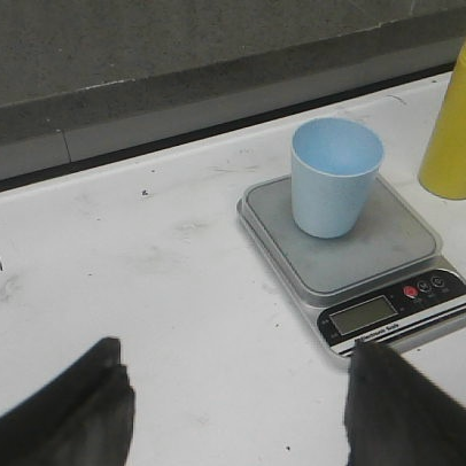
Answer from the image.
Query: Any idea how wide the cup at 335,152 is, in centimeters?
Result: Around 6.5 cm
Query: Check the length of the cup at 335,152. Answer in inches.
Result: Around 3.9 in
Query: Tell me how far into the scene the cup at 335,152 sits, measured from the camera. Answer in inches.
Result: Around 18.9 in
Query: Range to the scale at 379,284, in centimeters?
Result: Around 47.6 cm
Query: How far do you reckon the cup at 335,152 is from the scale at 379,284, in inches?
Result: Around 4.6 in
